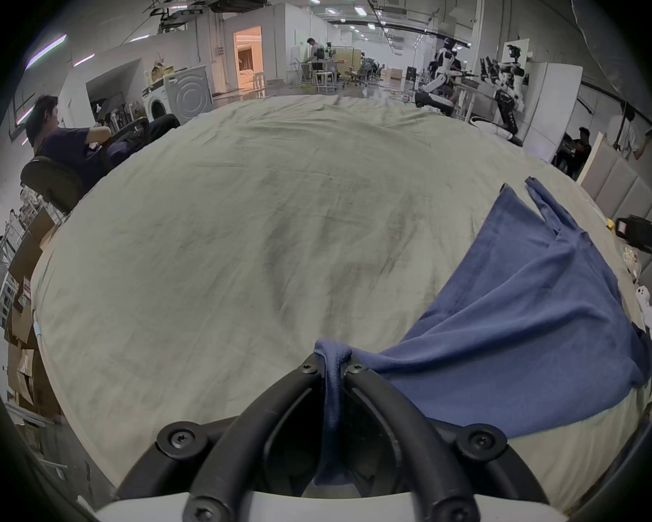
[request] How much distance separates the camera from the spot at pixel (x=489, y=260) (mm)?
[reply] 164 millimeters
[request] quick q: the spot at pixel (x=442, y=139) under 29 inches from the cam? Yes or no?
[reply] yes
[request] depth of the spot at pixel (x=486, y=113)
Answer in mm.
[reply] 2707 millimeters
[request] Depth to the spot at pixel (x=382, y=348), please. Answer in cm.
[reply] 12.4 centimeters
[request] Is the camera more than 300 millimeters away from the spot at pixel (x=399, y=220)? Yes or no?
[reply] no
